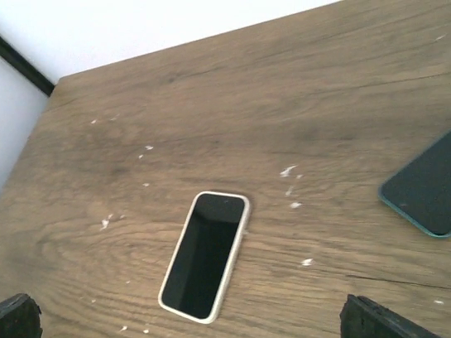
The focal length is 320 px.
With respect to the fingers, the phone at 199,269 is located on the right.
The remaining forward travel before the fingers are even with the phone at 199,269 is 22.9 centimeters.
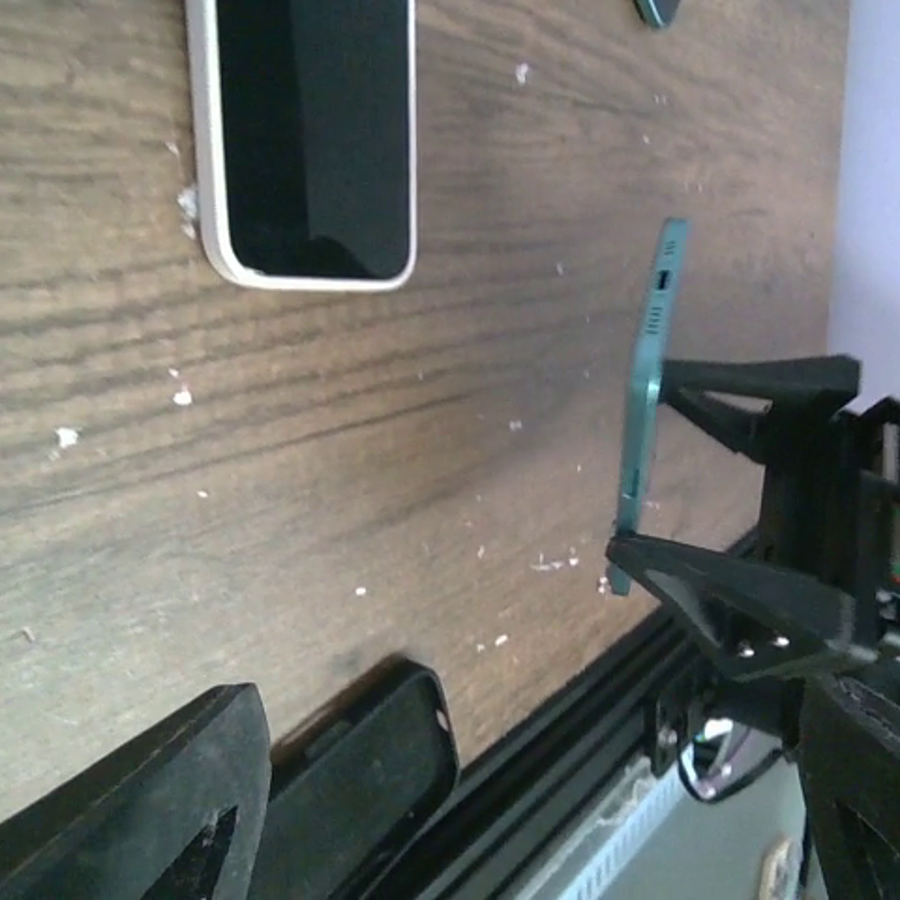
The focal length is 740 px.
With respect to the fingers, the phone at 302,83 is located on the left.
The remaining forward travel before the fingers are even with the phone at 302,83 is 17.3 centimeters.
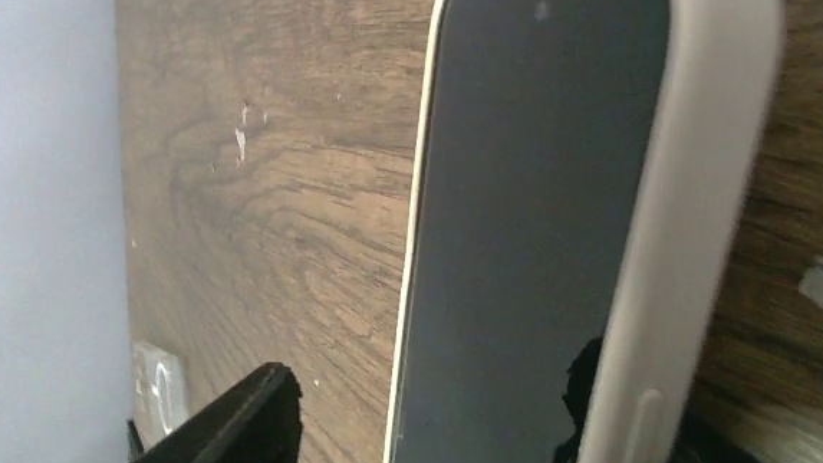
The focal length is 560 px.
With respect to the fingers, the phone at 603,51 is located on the right.
